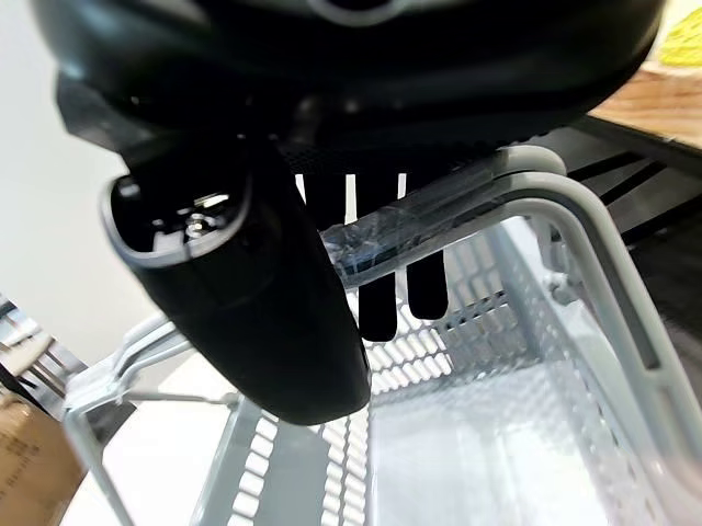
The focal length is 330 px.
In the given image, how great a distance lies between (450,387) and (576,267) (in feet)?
0.96

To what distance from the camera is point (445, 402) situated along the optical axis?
1.143 feet

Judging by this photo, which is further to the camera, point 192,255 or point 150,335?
point 150,335

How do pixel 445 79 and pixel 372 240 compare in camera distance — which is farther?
pixel 372 240

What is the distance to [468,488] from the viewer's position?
29.0cm

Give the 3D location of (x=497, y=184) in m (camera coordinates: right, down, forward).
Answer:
(0.037, -0.022, 0.082)

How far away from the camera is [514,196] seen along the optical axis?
0.08 meters

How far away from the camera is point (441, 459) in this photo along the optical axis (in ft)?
1.03

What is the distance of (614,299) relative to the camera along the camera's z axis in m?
0.09

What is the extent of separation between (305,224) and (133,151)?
0.03 m

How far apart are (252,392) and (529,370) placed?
318mm

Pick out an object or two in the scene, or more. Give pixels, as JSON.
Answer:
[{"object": "handle", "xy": [472, 197]}]

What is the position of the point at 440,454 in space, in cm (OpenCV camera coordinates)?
(8.8, 17.5, 31.8)

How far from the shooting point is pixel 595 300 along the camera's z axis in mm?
94

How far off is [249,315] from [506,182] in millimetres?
69

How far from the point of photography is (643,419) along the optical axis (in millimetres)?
94

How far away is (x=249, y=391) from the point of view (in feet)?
0.27

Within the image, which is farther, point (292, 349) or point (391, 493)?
point (391, 493)
